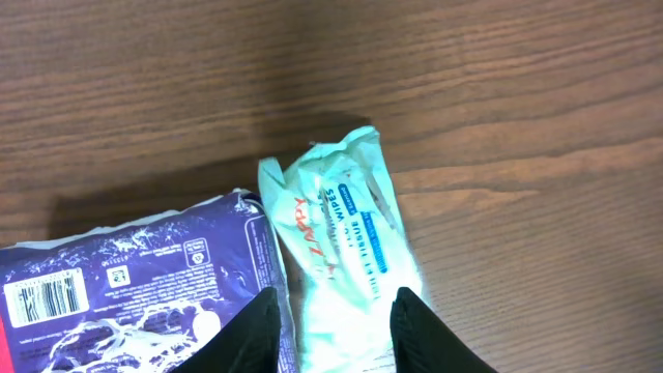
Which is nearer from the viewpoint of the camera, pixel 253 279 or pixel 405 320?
pixel 405 320

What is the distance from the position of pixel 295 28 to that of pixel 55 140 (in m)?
0.154

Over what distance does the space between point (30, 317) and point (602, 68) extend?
0.337m

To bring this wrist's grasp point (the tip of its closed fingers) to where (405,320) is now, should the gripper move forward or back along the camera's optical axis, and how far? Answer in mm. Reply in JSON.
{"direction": "back", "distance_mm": 21}

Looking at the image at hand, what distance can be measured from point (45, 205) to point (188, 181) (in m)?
0.082

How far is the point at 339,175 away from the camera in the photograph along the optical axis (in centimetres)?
17.2

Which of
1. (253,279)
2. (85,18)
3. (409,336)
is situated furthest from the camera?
(85,18)

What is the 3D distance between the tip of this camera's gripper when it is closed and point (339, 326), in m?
0.077

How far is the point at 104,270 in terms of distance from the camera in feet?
0.460

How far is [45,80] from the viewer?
0.190 metres

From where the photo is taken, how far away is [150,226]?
0.148 metres

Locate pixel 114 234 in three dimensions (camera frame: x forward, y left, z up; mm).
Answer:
(147, 97, -21)

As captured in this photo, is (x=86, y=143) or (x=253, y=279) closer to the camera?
(x=253, y=279)

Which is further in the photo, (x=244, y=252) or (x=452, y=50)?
(x=452, y=50)

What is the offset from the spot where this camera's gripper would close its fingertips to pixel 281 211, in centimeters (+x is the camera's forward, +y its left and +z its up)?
(6.3, 2.4, 2.2)

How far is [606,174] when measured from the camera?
21.9 cm

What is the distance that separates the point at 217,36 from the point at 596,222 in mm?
267

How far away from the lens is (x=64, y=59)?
0.626ft

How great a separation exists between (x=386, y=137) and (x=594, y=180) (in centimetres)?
14.1

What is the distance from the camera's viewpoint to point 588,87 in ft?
0.711

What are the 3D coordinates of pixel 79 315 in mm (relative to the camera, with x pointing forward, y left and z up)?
(138, 105, -53)

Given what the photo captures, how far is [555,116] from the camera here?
215 mm

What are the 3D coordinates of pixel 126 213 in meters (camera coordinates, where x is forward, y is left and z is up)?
(0.195, 0.121, -0.016)

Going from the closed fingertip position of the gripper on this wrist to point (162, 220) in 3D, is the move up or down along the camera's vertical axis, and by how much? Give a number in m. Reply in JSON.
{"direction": "up", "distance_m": 0.019}

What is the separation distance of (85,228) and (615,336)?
0.342 metres

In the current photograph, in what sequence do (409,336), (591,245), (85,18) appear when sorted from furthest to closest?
(591,245) > (85,18) > (409,336)

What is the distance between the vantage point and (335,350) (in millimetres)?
166
